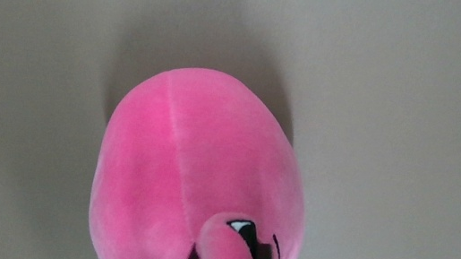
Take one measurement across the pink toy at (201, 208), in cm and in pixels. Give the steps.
True size ≈ 14.4 cm
Edges: (99, 155), (296, 257)
Size in the image = √((296 - 99)² + (257 - 155)²) = 222 px
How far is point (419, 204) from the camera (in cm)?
32.5
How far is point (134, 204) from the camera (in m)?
0.195
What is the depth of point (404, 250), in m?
0.346
